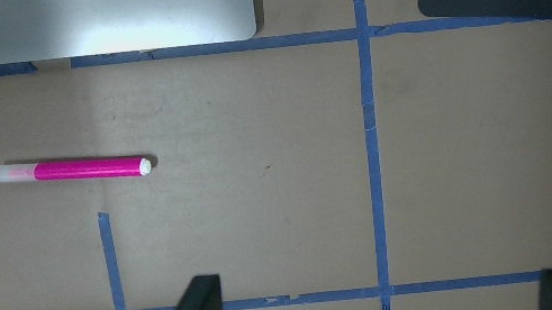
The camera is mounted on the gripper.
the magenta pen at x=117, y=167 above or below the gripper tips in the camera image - above
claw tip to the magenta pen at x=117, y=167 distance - 0.353 m
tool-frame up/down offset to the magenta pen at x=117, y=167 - 0.031 m down
